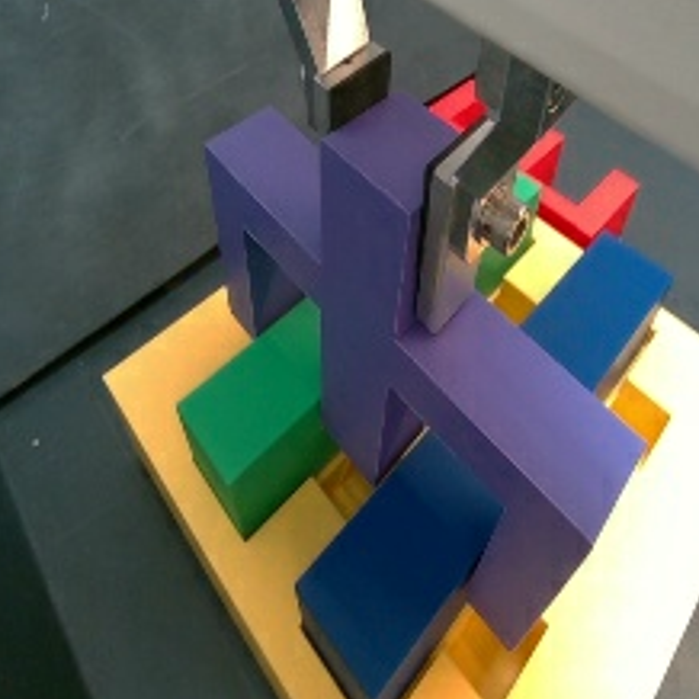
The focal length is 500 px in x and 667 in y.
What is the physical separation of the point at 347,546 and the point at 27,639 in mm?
141

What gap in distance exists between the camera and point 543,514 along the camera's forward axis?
124mm

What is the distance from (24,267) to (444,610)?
0.921 feet

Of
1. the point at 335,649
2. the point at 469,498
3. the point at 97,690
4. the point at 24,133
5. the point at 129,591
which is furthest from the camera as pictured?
the point at 24,133

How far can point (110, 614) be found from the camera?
9.34 inches

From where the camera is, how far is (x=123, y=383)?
23.8cm

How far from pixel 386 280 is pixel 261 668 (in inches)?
6.11

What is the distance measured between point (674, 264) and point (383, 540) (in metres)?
0.307

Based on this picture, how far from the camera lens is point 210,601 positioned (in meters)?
0.240

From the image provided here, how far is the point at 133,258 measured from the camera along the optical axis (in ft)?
1.083

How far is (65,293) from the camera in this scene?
0.311 metres

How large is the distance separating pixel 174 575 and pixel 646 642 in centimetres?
20.4

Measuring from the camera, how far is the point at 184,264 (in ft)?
1.137

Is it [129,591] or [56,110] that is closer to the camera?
[129,591]

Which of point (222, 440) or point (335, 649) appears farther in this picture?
point (222, 440)

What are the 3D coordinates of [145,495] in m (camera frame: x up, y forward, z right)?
(-0.058, 0.268, -0.108)

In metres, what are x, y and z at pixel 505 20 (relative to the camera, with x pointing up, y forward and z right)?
(0.036, 0.072, 0.023)

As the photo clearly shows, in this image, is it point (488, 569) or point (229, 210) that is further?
point (229, 210)

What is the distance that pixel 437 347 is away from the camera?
0.140 metres

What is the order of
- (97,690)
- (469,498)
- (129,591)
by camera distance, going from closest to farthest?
(469,498) < (97,690) < (129,591)

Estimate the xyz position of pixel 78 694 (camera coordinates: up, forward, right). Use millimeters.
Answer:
(-110, 213, -115)

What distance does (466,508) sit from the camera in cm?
17.2

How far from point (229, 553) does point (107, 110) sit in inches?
9.49
